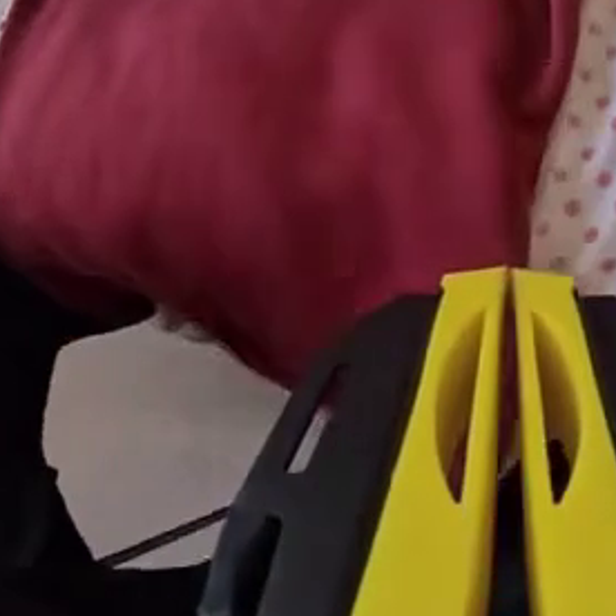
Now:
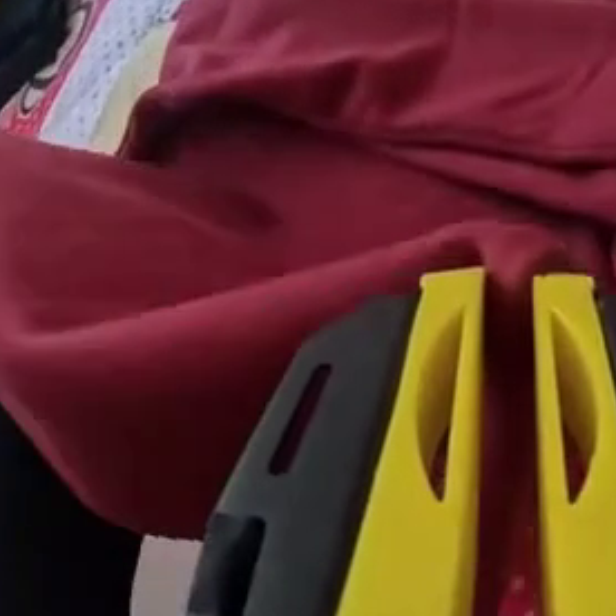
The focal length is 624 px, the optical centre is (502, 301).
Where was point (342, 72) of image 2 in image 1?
out of view
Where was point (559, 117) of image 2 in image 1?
out of view
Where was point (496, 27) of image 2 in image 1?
out of view
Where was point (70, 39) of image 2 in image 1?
out of view
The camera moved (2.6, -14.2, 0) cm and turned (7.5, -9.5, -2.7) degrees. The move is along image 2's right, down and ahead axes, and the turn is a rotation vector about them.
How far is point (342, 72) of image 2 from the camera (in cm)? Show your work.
Match in image 1: out of view, so can't triangulate
Depth ≈ 40.8 cm
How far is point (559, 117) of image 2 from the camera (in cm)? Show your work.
Match in image 1: out of view, so can't triangulate
Depth ≈ 36.5 cm
